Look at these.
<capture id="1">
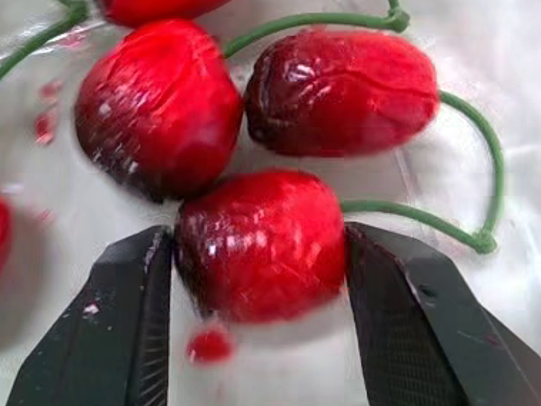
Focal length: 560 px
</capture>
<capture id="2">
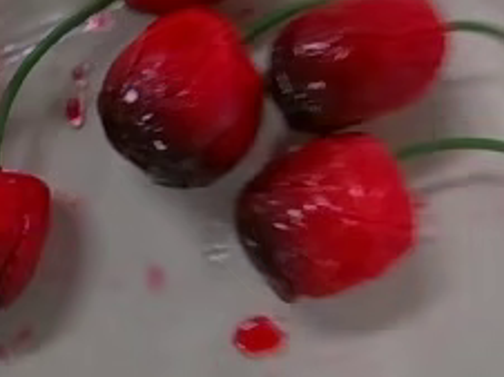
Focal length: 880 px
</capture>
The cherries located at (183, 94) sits 146 mm from the camera.
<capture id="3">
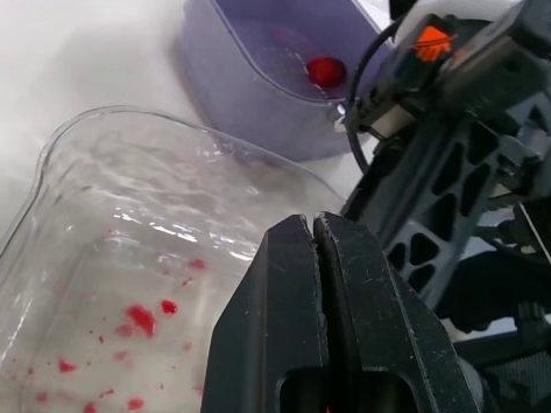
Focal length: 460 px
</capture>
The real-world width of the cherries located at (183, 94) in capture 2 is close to 28 mm.
